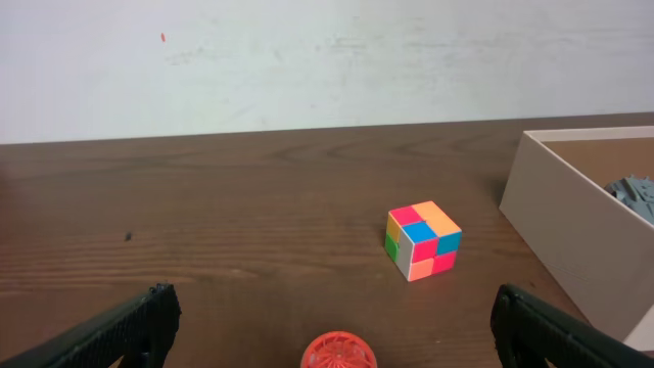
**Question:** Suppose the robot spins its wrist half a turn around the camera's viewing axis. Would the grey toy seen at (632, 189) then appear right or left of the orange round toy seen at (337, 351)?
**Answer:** left

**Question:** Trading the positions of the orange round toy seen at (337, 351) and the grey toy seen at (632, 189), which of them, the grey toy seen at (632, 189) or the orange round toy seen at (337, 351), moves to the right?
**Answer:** the orange round toy

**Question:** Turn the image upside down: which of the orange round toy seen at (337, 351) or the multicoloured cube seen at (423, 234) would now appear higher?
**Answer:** the orange round toy

